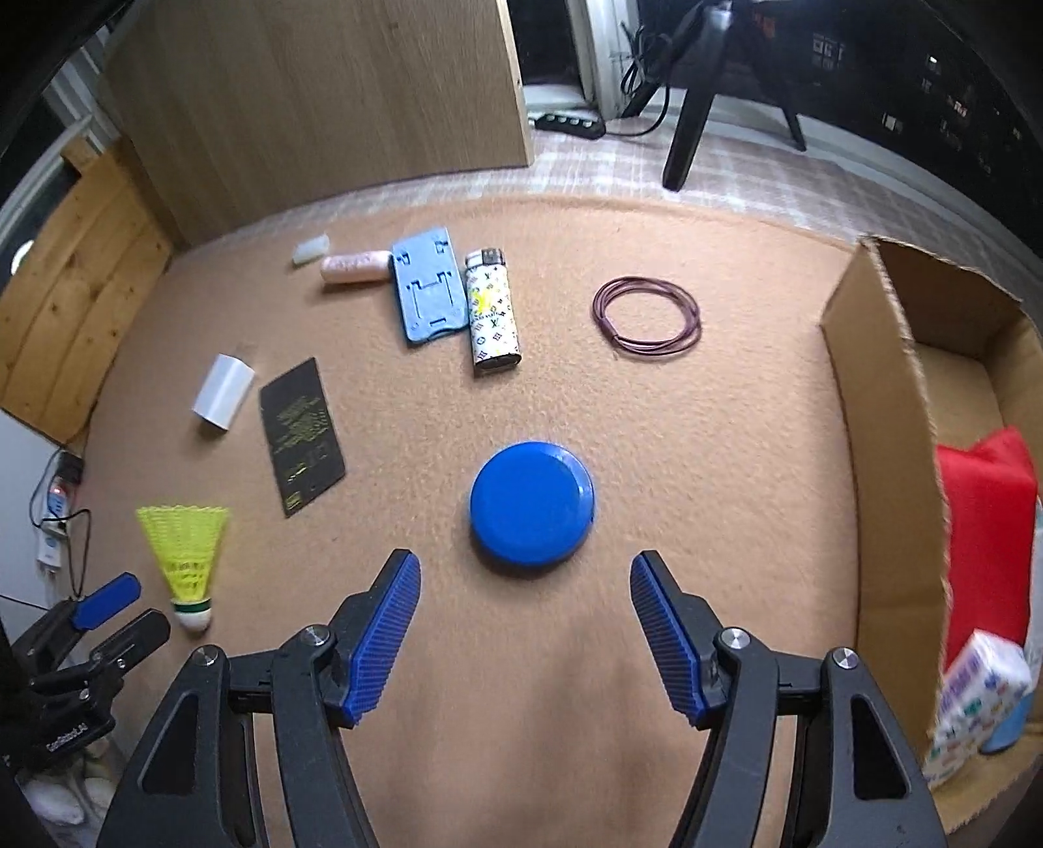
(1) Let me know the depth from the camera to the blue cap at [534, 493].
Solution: Roughly 15.5cm from the viewpoint.
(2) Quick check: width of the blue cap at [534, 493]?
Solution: Best guess: 4.9cm.
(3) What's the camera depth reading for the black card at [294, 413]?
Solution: 21.5cm.
